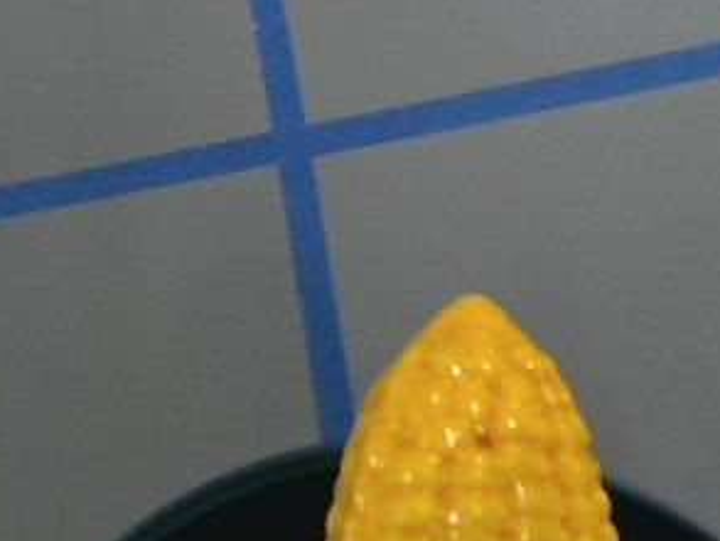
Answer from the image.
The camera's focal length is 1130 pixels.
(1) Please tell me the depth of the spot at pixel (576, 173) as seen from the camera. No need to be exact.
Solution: 31 cm
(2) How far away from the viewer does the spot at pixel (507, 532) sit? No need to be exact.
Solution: 16 cm
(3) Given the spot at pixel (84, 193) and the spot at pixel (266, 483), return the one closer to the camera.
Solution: the spot at pixel (266, 483)
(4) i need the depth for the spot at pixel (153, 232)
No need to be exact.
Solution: 32 cm
